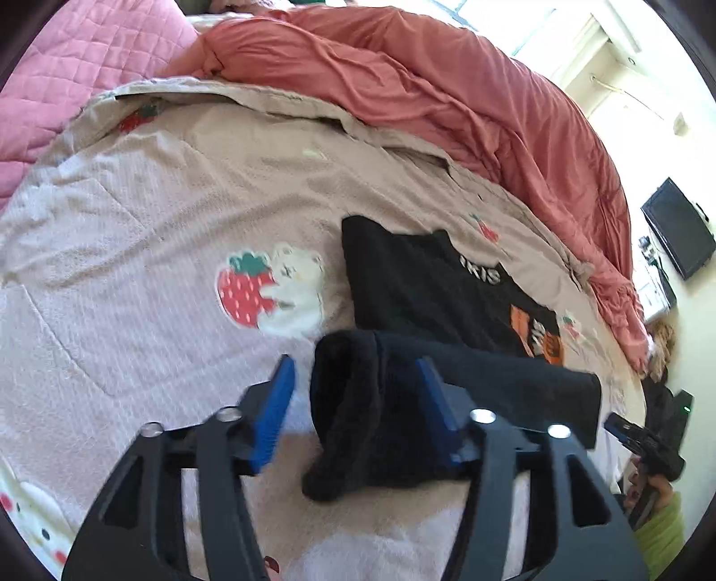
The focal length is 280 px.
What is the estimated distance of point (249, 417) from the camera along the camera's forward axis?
73 millimetres

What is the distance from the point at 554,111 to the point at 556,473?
2.685ft

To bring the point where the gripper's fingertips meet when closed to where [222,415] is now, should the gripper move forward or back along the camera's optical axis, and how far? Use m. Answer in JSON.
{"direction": "back", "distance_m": 0.059}

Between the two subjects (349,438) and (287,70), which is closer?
(349,438)

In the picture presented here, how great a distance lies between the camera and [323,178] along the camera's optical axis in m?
0.297

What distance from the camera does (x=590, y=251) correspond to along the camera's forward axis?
0.626 meters

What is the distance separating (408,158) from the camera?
1.464 feet

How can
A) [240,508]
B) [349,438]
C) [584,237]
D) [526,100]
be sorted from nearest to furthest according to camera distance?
[240,508]
[349,438]
[526,100]
[584,237]

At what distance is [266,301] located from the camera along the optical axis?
8.01 inches

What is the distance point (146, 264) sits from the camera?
166 mm

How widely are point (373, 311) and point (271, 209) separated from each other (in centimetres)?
13.8

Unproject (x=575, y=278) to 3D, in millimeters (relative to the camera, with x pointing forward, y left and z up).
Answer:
(647, -675, 47)

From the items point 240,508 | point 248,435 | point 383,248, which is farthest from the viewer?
point 383,248

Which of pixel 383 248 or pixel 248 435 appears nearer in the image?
pixel 248 435

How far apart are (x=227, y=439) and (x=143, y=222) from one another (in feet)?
0.692

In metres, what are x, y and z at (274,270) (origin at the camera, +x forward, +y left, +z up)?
(0.221, 0.067, 0.020)

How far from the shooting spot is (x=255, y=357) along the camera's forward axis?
6.92 inches

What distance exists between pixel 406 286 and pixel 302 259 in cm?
9.5

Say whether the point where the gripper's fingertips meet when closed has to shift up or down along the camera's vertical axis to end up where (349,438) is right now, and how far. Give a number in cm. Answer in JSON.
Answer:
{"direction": "down", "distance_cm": 3.7}

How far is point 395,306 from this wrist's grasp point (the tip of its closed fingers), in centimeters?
9.8

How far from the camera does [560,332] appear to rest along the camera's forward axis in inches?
16.20

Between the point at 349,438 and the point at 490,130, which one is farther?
the point at 490,130

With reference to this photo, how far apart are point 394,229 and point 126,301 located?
285 mm

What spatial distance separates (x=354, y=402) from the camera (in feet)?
0.415

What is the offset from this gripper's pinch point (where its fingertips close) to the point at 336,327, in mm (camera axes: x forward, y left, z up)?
(89, 15, 8)

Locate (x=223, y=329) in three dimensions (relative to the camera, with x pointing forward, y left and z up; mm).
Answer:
(176, 92, -24)

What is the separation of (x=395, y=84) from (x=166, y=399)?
0.566 meters
